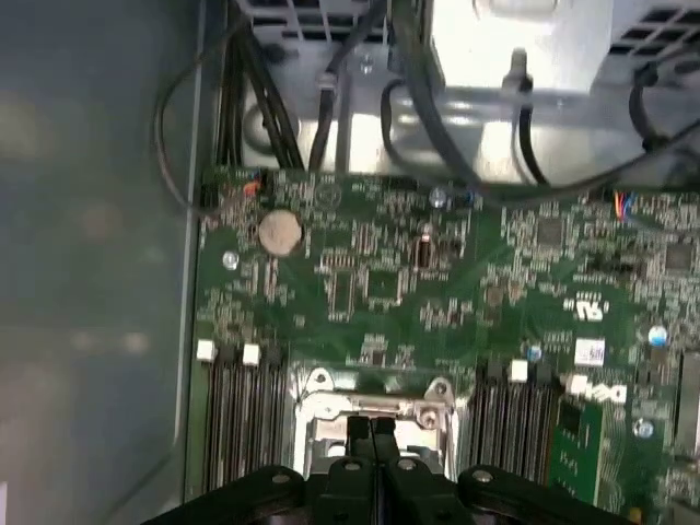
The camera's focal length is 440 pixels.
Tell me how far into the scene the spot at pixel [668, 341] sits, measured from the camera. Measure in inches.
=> 7.6 inches.
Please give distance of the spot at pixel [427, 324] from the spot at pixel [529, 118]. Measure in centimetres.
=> 10.9 centimetres.
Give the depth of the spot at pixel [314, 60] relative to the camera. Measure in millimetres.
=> 217 millimetres.
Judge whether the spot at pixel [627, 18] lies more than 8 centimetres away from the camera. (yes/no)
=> Yes.
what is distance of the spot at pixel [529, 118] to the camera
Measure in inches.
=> 8.0 inches.
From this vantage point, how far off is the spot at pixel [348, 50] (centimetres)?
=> 20.2 centimetres.
